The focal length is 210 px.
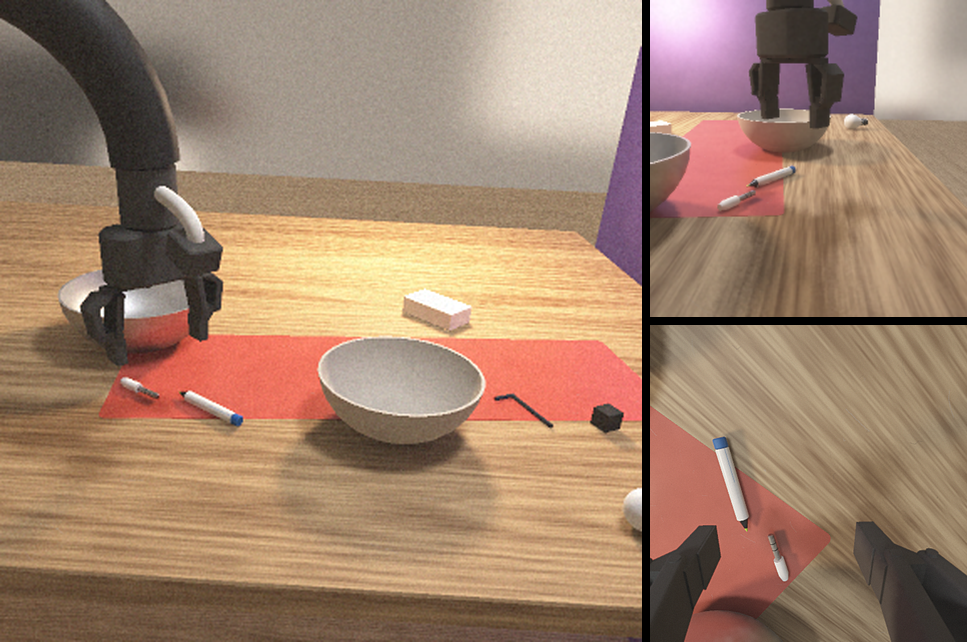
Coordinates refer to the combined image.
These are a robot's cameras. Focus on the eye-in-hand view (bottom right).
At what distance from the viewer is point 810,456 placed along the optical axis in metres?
0.191

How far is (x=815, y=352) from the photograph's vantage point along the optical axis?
0.548ft

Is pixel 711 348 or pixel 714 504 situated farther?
pixel 714 504

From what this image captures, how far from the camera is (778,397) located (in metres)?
0.174

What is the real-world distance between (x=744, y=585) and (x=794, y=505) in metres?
0.111

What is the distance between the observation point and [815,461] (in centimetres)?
19.3

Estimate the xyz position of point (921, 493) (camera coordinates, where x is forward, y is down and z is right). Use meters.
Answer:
(0.214, 0.010, 0.111)

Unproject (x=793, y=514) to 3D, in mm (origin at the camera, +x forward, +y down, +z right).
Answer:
(207, 31, -16)

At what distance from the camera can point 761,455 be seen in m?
0.187

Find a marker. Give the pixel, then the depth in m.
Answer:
(731, 480), 0.179 m

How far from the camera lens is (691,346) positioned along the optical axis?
0.512 feet

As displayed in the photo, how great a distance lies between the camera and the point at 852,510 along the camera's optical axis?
0.212 metres

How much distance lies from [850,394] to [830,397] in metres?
0.017

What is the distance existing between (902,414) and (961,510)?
0.397 ft

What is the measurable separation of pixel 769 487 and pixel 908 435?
0.135m

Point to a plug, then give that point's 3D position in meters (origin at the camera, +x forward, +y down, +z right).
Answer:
(778,559), at (0.211, 0.077, -0.031)

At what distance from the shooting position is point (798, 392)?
174 millimetres
